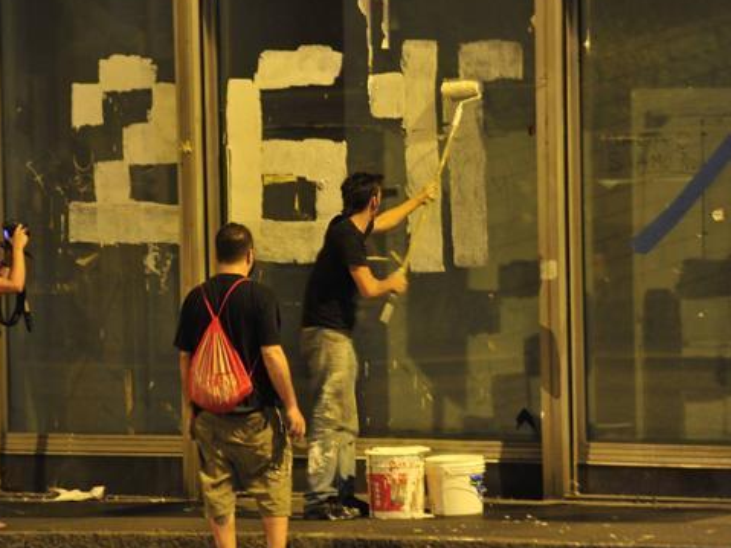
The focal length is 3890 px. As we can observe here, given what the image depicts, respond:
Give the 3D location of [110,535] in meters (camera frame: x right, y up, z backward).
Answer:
(-1.26, -1.29, -19.29)

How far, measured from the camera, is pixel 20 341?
74.7 feet

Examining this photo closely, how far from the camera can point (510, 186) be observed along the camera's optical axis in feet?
69.6

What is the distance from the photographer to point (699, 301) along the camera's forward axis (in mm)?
20621

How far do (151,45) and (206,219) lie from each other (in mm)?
1122

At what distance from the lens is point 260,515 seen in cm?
1925

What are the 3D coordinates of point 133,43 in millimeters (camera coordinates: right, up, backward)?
(-1329, 1321, -22288)

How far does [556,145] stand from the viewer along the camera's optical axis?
67.8 ft

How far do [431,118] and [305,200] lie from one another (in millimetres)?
926

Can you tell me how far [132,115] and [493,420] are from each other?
9.22 feet

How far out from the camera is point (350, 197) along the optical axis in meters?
20.0

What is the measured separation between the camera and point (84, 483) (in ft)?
73.3

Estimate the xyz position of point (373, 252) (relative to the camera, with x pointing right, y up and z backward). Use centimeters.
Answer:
(4, 12, -2181)

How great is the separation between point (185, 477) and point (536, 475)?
2107 millimetres

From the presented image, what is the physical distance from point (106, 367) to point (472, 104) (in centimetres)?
282

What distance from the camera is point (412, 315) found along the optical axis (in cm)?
2164

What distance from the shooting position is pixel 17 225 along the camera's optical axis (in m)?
20.3

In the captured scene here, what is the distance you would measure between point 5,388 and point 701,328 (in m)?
4.41
